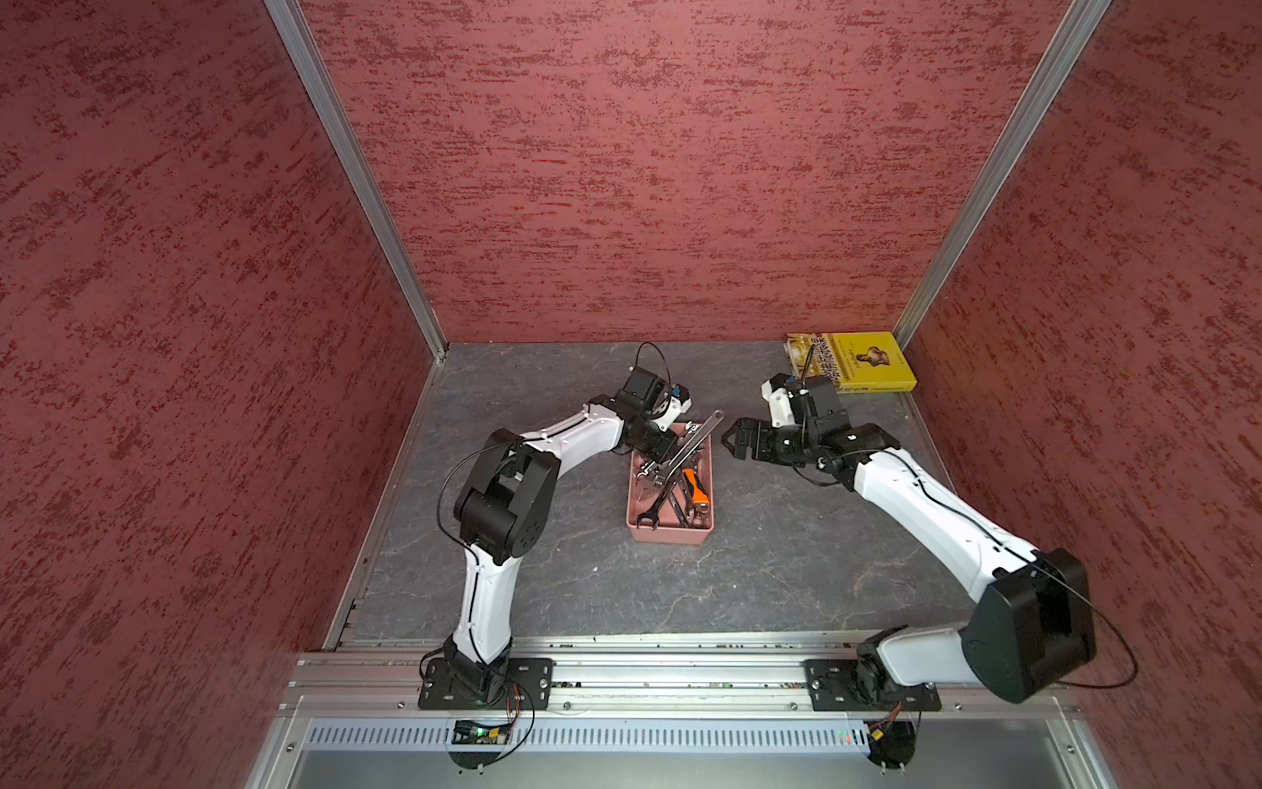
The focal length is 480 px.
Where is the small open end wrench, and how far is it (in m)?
(590, 515), 0.946 m
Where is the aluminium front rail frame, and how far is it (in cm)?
(667, 709), 74.6 cm
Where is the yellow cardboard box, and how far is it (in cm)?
(862, 364), 115.8 cm
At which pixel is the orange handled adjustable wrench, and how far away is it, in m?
(699, 494), 0.893 m
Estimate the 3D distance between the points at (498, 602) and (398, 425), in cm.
65.5
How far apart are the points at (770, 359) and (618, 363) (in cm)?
38.5
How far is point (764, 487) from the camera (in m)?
0.988
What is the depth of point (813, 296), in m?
1.152
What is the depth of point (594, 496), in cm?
97.3
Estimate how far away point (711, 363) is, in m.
1.210
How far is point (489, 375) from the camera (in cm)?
117.7
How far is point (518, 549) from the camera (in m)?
0.546
